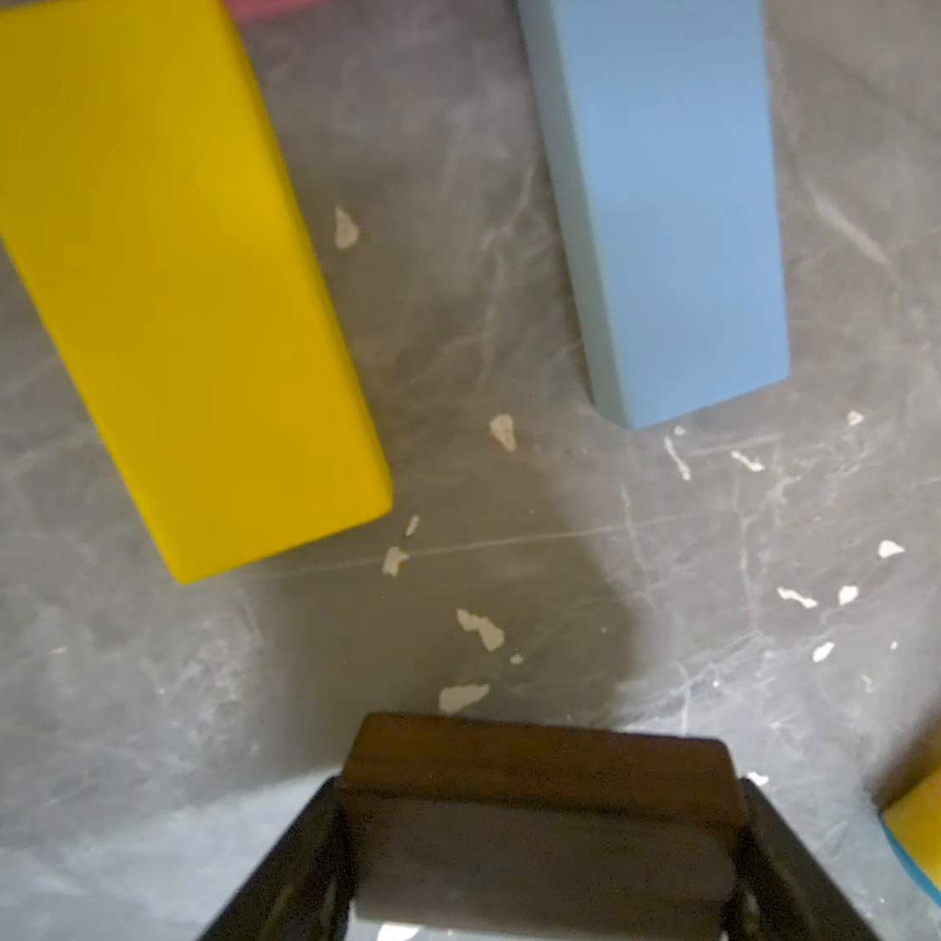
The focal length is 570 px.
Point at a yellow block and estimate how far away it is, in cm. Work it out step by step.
Position in the image: (97, 103)
Edges: (39, 312), (301, 219)
Size in pixels = √((301 - 39)² + (312 - 219)²) = 278 px
Real size ≈ 3.1 cm
Depth = focal length × real size / size in pixels = 570 × 3.1 / 278 = 6.4 cm
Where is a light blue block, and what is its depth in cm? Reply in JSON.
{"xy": [648, 72], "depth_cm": 7.3}
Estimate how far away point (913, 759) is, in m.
0.15
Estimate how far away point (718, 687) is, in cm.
12.4
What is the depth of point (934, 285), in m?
0.11
